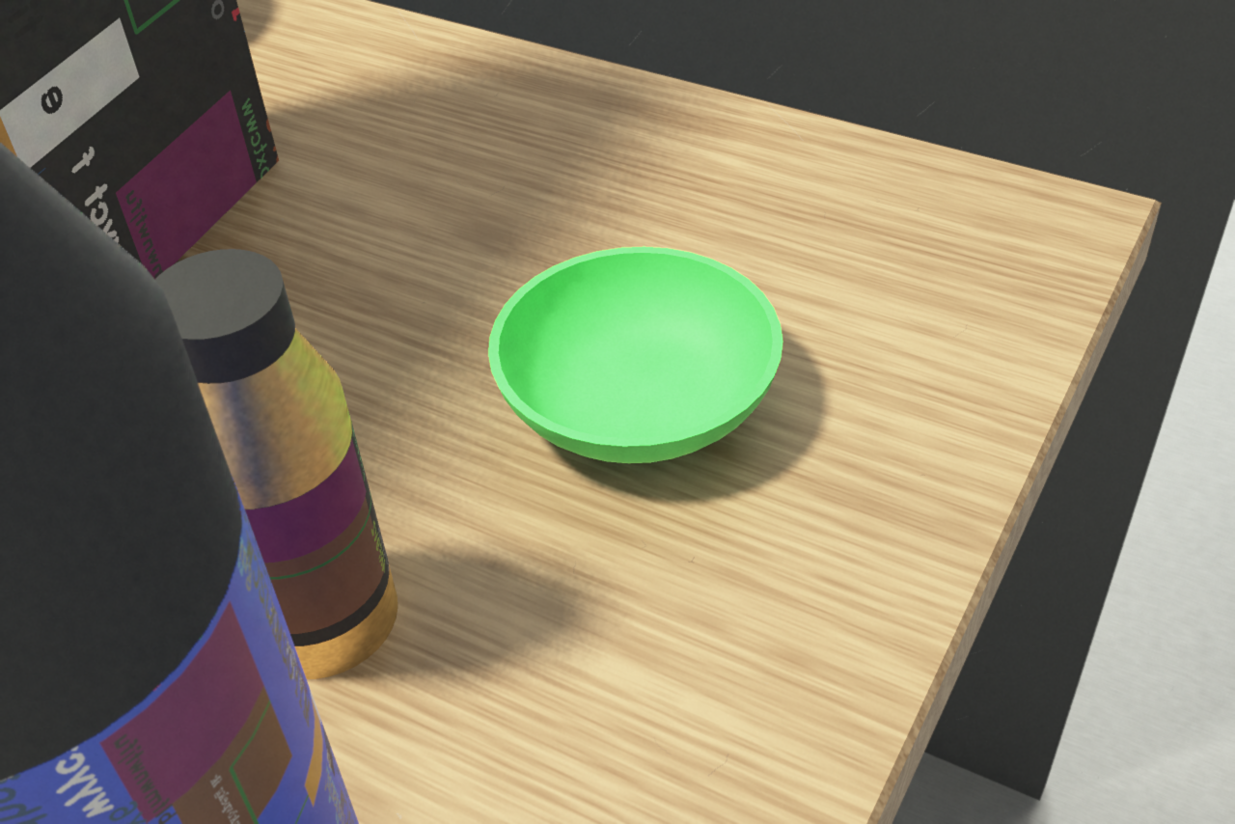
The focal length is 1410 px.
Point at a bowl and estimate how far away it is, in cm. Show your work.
Position in the image: (636, 353)
Edges: (488, 355), (781, 355)
Span in pixels = 781 − 488 = 293 px
True span ≈ 8.7 cm
Distance from the camera = focal length × true span ÷ span in pixels = 1410 × 8.7 ÷ 293 = 41.9 cm
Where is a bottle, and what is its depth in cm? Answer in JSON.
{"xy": [288, 455], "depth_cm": 31.7}
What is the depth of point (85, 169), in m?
0.446
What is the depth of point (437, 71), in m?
0.581
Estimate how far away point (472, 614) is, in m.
0.385
